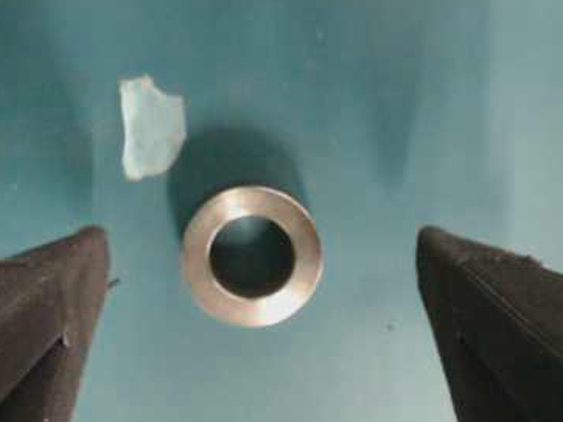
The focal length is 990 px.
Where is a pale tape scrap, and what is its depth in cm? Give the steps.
Location: (151, 125)
Opposite edges: (150, 78), (155, 174)
Size in pixels = √((155 - 150)² + (174 - 78)²) = 96 px
True size ≈ 1.8 cm
Depth = focal length × true size / size in pixels = 990 × 1.8 / 96 = 18.6 cm
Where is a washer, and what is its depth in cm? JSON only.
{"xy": [254, 256], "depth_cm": 18.5}
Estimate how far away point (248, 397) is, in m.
0.191
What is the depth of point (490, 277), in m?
0.125
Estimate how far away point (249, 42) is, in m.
0.180
